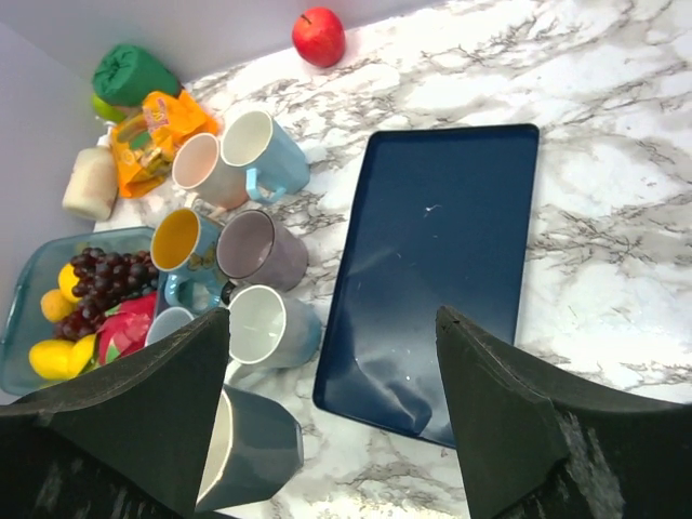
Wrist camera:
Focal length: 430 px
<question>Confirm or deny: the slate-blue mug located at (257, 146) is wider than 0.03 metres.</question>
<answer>Yes.</answer>
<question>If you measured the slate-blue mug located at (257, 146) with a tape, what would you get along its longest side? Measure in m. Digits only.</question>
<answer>0.118</answer>
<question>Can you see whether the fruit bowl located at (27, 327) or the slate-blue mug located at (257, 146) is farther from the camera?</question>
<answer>fruit bowl</answer>
